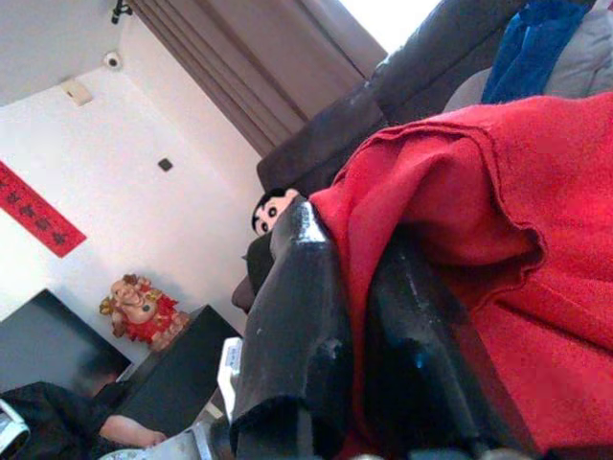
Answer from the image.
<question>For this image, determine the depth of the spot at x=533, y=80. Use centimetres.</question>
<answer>85.1 cm</answer>
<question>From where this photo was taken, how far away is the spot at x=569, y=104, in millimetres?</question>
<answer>78 mm</answer>
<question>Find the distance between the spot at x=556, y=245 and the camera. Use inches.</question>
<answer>3.4 in</answer>
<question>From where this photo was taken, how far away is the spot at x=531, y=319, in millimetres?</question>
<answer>84 mm</answer>
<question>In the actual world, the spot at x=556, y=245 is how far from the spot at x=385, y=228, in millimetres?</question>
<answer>48 mm</answer>
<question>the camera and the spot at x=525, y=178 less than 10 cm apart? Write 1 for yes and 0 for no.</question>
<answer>1</answer>
